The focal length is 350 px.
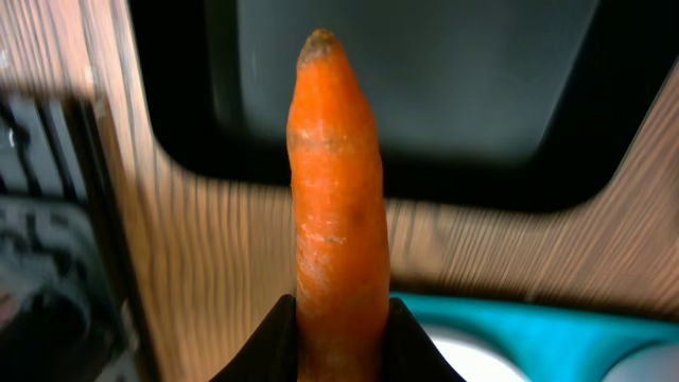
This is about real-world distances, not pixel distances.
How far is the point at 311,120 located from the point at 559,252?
0.198 m

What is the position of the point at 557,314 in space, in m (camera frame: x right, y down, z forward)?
(0.140, 0.079, 0.220)

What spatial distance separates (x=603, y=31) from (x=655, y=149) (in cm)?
6.9

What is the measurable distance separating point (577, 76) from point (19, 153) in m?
0.276

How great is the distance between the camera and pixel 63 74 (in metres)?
0.176

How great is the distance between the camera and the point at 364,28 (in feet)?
0.500

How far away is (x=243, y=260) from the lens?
227 millimetres

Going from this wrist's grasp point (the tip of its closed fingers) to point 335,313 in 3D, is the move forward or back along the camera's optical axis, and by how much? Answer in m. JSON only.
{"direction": "back", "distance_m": 0.023}

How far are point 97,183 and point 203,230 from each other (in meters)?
0.065

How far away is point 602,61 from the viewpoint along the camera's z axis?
0.151 metres

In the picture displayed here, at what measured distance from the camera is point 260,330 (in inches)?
2.82

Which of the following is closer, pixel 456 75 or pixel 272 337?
pixel 272 337

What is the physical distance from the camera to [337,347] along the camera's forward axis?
73mm

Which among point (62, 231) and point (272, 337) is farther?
point (62, 231)

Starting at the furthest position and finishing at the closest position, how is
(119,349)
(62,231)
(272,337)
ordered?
(119,349), (62,231), (272,337)

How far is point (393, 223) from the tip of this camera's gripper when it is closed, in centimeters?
11.3

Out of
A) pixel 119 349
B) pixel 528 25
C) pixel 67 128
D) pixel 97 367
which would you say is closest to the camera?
pixel 528 25

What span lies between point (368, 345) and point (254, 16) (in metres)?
0.144

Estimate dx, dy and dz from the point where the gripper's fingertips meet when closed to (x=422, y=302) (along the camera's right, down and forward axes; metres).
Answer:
(0.054, 0.038, 0.129)

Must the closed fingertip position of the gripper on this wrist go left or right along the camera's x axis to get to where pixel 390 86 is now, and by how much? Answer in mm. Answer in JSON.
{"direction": "right", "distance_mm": 25}

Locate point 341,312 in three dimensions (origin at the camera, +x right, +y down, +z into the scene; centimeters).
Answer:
(0.0, 2.5, 7.2)

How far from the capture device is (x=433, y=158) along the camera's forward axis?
180mm

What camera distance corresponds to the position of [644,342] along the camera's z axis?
0.226 m

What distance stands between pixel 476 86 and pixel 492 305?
14.2 centimetres

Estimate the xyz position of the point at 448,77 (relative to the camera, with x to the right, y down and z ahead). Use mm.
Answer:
(50, -53, 160)

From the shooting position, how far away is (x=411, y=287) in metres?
0.225
